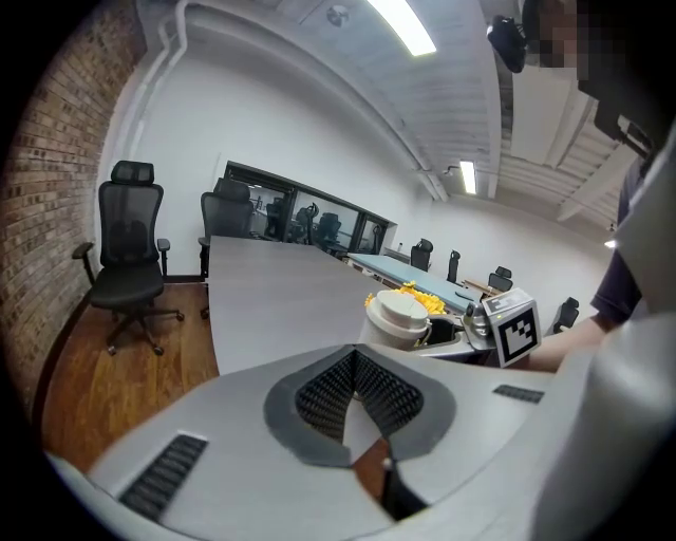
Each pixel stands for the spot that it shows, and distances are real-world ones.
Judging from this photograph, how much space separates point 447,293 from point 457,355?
116.8cm

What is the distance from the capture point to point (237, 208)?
1.268 metres

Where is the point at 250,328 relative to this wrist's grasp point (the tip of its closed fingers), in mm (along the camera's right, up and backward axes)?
(-240, -97, -211)

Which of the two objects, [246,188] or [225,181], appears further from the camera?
[246,188]

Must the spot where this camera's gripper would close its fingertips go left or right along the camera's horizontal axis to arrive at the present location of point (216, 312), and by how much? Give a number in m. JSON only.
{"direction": "left", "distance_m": 0.339}

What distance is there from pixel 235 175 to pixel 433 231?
13.778ft

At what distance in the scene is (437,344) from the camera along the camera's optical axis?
0.178 m

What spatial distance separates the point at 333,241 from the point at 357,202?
86.8cm

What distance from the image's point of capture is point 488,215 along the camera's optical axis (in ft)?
9.601

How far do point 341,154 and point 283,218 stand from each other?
1250mm

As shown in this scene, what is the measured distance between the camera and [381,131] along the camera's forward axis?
5.802 feet

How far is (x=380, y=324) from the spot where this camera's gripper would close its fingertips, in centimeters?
7.7

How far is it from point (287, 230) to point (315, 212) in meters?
0.680

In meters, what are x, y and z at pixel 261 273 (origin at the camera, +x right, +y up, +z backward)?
(-0.364, -0.038, -0.599)

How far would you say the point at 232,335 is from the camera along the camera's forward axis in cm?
27.9

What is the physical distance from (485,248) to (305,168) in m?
3.945

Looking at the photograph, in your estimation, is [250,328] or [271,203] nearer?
[250,328]

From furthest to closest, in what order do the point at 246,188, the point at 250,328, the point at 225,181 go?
1. the point at 246,188
2. the point at 225,181
3. the point at 250,328

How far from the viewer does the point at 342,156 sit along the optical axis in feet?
6.812

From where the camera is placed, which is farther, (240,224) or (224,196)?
(240,224)

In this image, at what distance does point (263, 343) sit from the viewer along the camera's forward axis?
0.966ft

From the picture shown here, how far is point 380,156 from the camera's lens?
2577mm

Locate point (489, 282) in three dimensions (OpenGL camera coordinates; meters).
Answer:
(2.711, -0.371, -2.521)

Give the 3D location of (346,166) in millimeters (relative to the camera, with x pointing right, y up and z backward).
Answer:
(-56, 1475, -2190)

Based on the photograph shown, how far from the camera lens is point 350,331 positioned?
1.431ft

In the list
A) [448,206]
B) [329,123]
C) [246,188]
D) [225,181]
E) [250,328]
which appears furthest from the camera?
[448,206]

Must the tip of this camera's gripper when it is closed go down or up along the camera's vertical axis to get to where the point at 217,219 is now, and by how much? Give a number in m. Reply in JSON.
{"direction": "up", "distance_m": 0.441}
